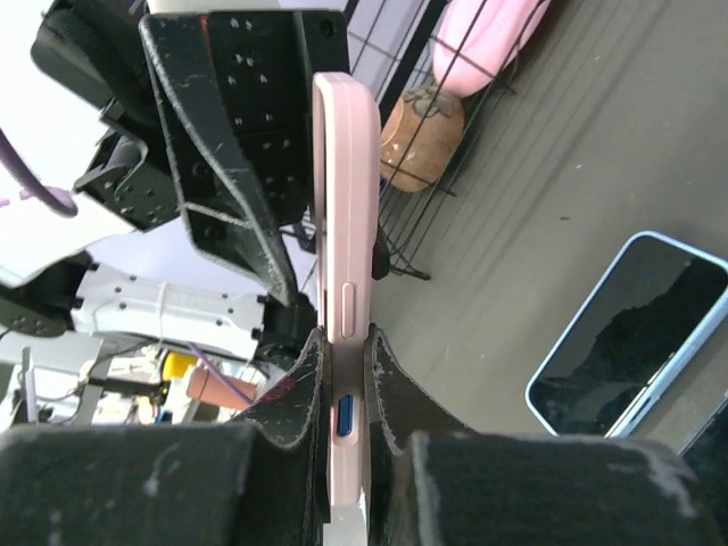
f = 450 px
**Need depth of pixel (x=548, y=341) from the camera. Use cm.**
35.0

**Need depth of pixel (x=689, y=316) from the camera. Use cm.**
25.7

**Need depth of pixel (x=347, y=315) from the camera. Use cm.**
12.1

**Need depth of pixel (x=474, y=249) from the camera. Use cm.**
46.5

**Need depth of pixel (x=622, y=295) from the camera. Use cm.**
29.6

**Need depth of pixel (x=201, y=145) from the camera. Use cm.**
16.9

